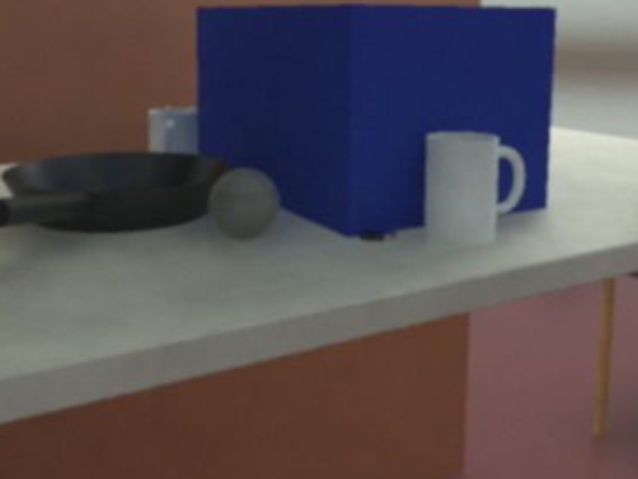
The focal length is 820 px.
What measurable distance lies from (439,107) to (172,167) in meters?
0.343

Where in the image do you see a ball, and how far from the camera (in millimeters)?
(244, 204), 737 millimeters

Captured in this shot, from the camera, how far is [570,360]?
260.3cm

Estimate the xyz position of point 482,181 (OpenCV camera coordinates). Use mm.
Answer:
(150, -54, 752)

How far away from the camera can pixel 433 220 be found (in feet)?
2.539

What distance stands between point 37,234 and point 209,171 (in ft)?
0.726

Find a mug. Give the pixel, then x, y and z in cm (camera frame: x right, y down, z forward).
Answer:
(467, 186), at (13.5, -4.9, 75.0)

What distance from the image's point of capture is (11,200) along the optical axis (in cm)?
60.4

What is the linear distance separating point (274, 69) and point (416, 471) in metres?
1.279

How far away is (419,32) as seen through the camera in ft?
2.531

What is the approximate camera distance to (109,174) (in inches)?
38.31

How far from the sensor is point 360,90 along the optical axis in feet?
2.470

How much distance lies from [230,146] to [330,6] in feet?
0.949

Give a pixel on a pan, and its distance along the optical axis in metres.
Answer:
(107, 206), 0.771 metres

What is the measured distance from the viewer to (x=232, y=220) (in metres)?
0.742

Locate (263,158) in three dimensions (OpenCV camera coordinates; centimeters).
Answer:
(-6.3, -9.2, 92.3)

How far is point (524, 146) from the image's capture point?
0.874 meters
